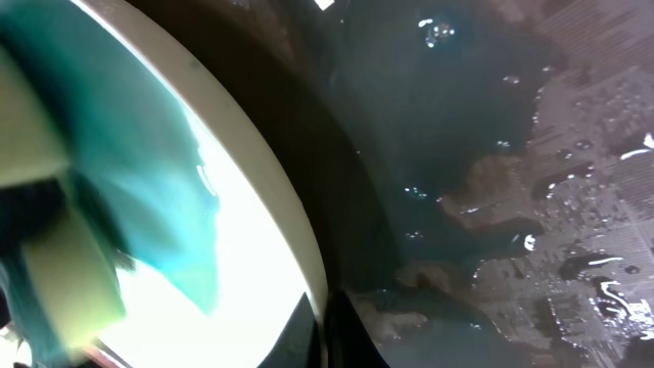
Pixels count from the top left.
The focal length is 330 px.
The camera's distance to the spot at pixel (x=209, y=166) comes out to 0.099 m.
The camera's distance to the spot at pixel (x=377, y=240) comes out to 0.085 m.
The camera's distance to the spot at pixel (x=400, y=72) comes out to 0.063 m.
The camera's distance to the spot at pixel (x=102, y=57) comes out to 0.095 m.
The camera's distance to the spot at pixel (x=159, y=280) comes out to 0.146 m.
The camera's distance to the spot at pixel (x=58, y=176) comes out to 0.134 m.
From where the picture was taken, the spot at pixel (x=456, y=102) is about 0.061 m away.
